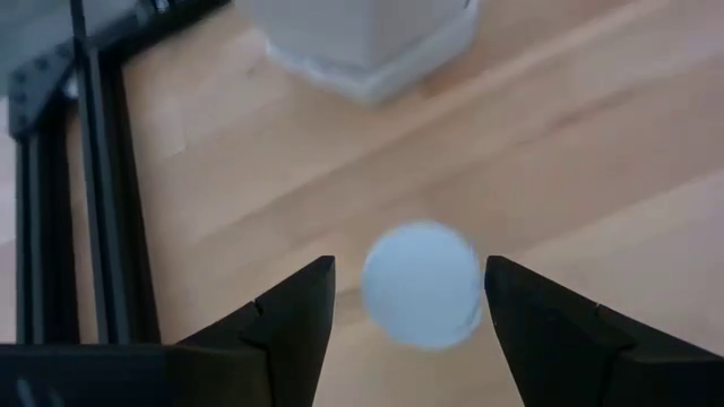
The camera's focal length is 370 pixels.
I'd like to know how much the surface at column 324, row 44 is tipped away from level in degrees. 85
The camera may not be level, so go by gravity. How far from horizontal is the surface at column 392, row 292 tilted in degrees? 5
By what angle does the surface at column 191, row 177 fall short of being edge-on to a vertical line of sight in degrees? 90
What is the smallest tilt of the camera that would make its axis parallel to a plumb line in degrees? 21
